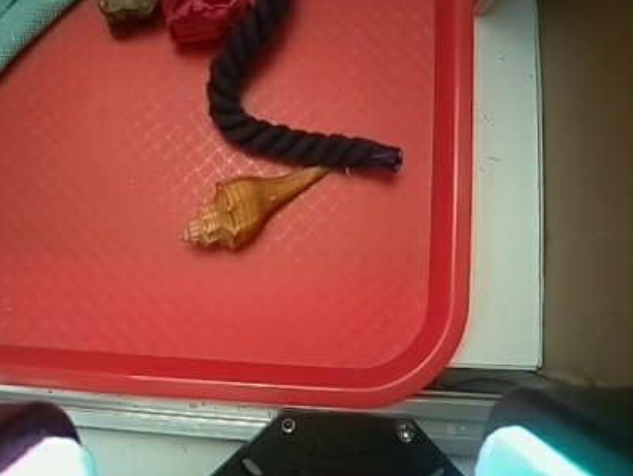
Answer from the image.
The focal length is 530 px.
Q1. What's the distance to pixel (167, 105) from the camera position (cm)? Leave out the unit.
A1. 29.0

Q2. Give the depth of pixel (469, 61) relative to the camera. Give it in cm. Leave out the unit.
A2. 29.3

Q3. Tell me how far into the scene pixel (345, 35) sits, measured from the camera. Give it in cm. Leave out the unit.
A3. 30.3

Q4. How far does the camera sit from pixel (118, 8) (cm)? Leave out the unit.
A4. 26.9

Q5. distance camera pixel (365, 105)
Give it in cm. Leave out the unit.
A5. 29.9

